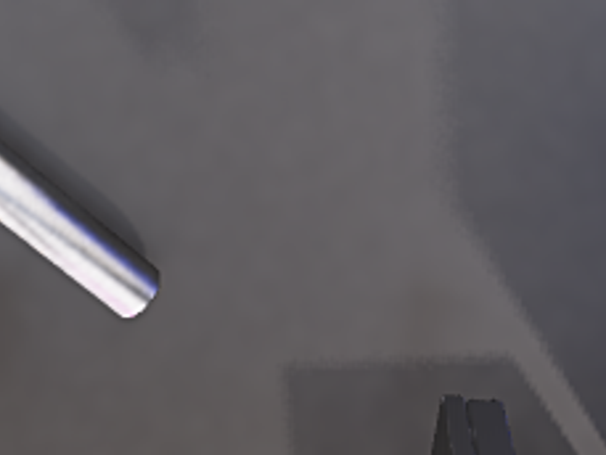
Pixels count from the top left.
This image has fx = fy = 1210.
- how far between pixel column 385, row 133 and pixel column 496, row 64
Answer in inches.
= 0.5
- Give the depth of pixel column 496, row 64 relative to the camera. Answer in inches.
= 4.7
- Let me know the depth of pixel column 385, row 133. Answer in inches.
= 4.9
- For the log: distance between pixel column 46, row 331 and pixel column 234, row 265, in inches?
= 1.0
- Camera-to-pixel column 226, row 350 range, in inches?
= 5.7
